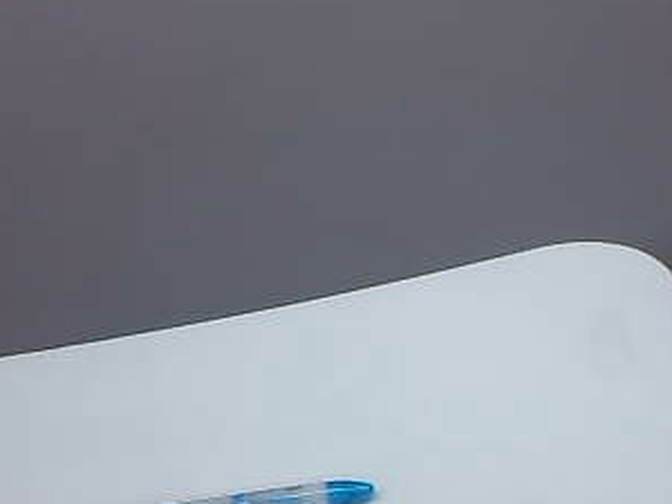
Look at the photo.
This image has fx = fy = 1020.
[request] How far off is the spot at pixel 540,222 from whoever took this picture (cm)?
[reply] approx. 83.0 centimeters
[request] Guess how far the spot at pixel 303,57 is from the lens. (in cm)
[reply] approx. 77.2 centimeters
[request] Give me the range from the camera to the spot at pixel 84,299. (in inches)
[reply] approx. 36.3 inches
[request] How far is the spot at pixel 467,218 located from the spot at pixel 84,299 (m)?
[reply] approx. 0.344 meters
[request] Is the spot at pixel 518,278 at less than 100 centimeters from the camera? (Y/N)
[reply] Y
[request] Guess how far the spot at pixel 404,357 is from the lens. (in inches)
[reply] approx. 17.4 inches
